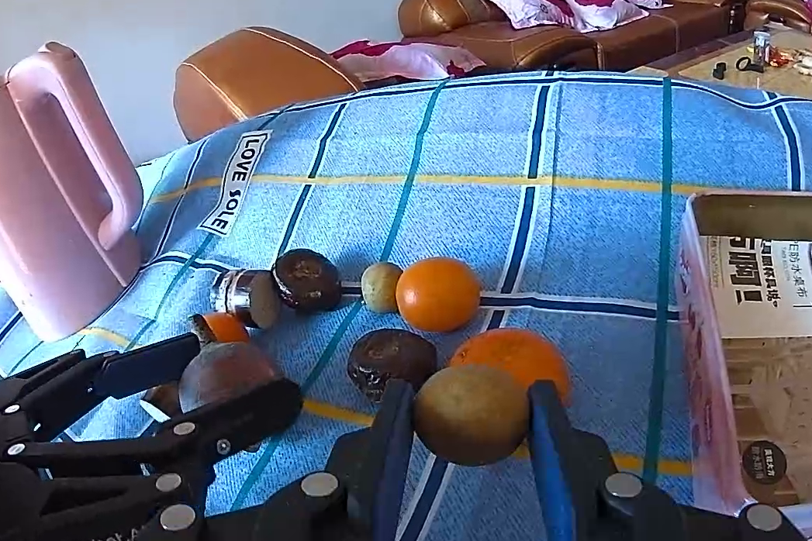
Input: If this photo were turned upside down, which would then appear higher in it: the small tan round fruit at [470, 413] or the small brown round fruit at [306, 280]?
a: the small tan round fruit b: the small brown round fruit
Output: a
Input: In a Cartesian frame with y pointing up over the image, would subtracting the y of the small tan round fruit at [470, 413] from the y of the small brown round fruit at [306, 280] give a positive or negative number?
a: negative b: positive
Output: b
Input: When pixel columns are numbered from the left, which object has the smaller column index, the small tan round fruit at [470, 413] or the small brown round fruit at [306, 280]?
a: the small brown round fruit b: the small tan round fruit
Output: a
Input: Which object has less sideways clearance from the picture's left border, the small tan round fruit at [470, 413] or the small brown round fruit at [306, 280]?
a: the small brown round fruit b: the small tan round fruit
Output: a
